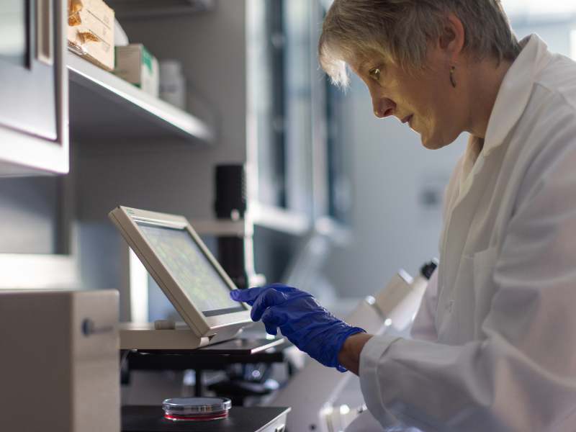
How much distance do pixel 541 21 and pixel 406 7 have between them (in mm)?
4407

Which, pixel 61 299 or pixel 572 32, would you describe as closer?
pixel 61 299

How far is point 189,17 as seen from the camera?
2049 mm

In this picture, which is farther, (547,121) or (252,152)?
(252,152)

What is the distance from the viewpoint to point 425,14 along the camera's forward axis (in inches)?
47.8

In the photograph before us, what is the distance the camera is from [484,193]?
1220 millimetres

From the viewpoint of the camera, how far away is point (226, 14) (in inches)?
79.7

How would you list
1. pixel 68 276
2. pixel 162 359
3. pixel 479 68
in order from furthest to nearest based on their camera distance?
pixel 68 276
pixel 162 359
pixel 479 68

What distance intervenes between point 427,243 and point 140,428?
167 inches

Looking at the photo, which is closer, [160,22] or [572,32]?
[160,22]

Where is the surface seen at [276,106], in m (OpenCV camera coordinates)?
(-0.05, -0.49, 3.20)

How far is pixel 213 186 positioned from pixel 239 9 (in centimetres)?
50

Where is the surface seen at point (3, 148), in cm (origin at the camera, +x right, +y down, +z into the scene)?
(-35, -8, 87)

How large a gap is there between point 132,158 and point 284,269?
204cm

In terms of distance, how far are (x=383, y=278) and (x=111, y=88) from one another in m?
4.10

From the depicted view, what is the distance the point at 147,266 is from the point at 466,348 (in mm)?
503

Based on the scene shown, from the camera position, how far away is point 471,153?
1450 millimetres

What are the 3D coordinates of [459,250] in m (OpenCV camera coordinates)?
(0.30, 0.06, 1.27)

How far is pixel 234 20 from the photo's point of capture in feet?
6.61

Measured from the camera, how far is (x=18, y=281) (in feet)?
5.34

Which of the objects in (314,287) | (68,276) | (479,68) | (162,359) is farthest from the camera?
(314,287)

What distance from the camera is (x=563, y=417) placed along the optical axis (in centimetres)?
99

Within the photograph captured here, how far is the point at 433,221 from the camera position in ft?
17.0
